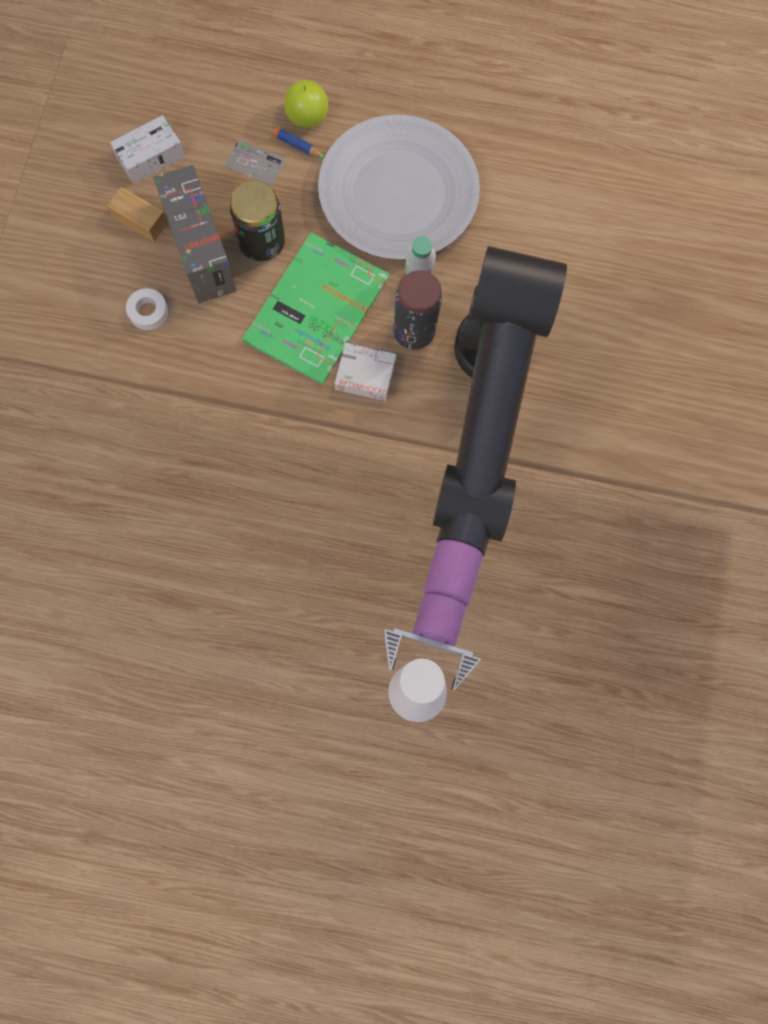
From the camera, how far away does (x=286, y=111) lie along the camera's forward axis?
1435 millimetres

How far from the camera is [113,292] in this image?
1396 millimetres

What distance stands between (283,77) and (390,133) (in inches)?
39.75

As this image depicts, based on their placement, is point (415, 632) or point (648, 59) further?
point (648, 59)

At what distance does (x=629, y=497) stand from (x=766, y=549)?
33.3 centimetres

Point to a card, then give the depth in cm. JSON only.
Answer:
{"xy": [255, 162], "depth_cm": 145.3}

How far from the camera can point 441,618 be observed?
1.168m

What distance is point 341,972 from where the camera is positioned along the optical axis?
1826 millimetres

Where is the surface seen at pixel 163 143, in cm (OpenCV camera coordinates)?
(-35.0, -58.5, 141.1)

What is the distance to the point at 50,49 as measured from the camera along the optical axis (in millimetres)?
2292

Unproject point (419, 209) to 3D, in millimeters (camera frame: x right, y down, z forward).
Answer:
(57, -489, 1438)

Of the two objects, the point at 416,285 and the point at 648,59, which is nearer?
the point at 416,285

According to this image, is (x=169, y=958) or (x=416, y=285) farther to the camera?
(x=169, y=958)

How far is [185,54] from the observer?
2.299 meters

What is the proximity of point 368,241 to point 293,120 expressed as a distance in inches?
9.42

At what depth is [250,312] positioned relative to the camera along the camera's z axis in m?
1.395

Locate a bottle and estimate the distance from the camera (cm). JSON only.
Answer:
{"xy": [420, 256], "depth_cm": 131.8}

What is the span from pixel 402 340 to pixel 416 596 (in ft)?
2.572

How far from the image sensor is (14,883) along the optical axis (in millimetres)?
1847
